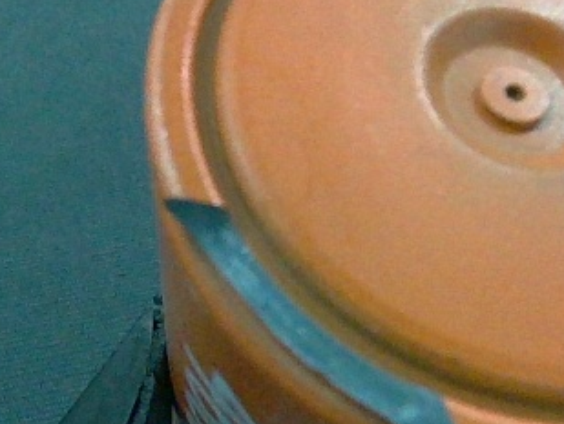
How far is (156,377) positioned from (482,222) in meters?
0.044

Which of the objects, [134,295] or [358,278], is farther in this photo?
[134,295]

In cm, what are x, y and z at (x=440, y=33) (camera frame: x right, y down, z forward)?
(1.3, -1.5, 6.1)

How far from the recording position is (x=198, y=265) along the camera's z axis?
0.060 m

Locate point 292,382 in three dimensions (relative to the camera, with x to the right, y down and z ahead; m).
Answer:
(0.001, 0.014, 0.063)

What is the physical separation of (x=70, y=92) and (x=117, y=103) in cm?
2.6

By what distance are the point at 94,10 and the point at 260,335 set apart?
38.9 cm

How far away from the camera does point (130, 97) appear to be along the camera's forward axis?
368 millimetres

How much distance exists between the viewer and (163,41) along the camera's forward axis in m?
0.059

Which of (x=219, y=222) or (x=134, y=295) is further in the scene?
(x=134, y=295)

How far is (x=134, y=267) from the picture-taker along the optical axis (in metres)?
0.305

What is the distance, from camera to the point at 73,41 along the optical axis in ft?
1.288

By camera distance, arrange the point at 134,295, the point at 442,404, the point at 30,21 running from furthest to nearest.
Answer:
the point at 30,21 > the point at 134,295 > the point at 442,404

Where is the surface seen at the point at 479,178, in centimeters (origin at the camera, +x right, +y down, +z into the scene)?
(1.6, -0.3, 6.1)

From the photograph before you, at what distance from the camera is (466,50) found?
0.205 ft

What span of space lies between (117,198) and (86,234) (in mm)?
23

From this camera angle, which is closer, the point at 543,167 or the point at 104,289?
the point at 543,167

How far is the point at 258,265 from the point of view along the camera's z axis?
0.060 metres

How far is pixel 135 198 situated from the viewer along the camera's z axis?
32.8cm

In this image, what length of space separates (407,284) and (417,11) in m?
0.023

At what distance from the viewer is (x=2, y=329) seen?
282mm

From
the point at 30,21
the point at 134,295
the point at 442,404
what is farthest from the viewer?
the point at 30,21
